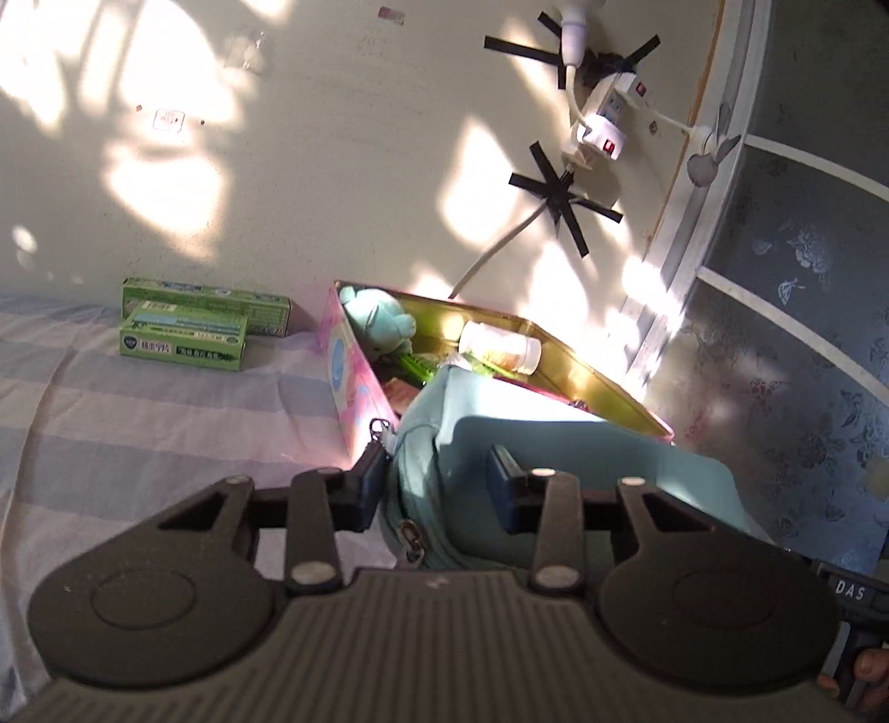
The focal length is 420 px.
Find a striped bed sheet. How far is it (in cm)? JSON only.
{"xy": [106, 437], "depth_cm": 21.5}
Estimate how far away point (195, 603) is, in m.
0.048
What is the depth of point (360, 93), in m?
0.377
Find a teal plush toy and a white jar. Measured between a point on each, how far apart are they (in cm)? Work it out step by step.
Teal plush toy: at (381, 325), depth: about 39.5 cm
White jar: at (507, 350), depth: about 54.3 cm
Offset in the image plane: about 14.9 cm
Depth offset = 54.3 - 39.5 = 14.8 cm
Straight-line distance = sqrt(offset in the image plane^2 + depth offset^2) = sqrt(14.9^2 + 14.8^2) = 21.0 cm
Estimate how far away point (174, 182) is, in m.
0.345
